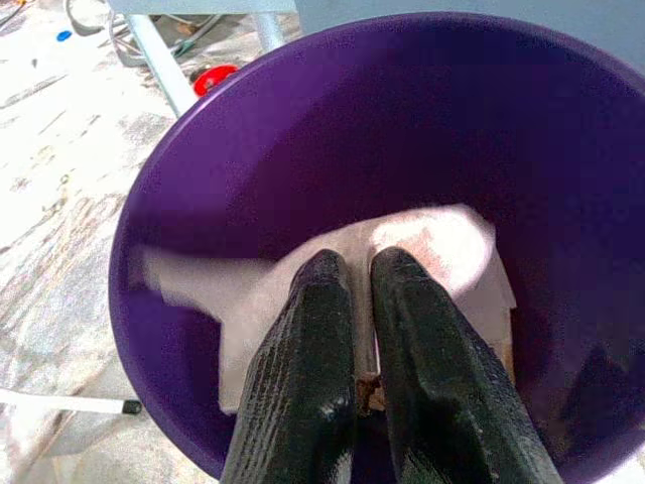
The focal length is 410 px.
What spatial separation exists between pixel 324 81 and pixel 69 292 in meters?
0.983

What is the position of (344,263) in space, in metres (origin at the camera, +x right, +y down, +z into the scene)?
(0.005, 0.006, 0.095)

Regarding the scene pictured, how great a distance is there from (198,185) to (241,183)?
0.131 feet

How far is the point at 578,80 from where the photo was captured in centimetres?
21.6

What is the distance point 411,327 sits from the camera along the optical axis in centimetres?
6.6

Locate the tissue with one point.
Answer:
[424, 237]

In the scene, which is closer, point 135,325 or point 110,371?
point 135,325

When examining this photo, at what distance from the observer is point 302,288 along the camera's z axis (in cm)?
7.5

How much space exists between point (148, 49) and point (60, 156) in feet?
2.200

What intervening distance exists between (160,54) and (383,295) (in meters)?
0.979

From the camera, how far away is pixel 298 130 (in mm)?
322

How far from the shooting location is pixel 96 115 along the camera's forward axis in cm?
139.8

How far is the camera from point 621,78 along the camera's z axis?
195 millimetres

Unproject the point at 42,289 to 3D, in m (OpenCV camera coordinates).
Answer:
(-0.714, 0.135, 1.034)

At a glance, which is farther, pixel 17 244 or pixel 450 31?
pixel 17 244

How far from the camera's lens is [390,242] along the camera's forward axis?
0.111m

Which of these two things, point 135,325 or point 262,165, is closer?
point 135,325

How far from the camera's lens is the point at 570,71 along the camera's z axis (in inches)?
8.57
